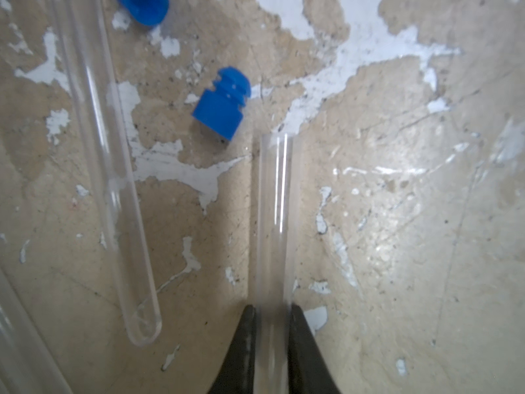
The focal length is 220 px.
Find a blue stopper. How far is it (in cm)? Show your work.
Pixel: (217, 112)
Opposite edges: (210, 128), (242, 73)
Size in the image = sqrt((242 - 210)^2 + (128 - 73)^2) = 64 px
Actual size: about 2.2 cm
Distance = focal length * actual size / size in the image = 220 * 2.2 / 64 = 7.6 cm
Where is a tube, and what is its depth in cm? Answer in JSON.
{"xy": [79, 18], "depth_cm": 8.8}
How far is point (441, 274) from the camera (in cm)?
8.7
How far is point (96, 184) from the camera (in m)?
0.10
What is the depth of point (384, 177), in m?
0.08
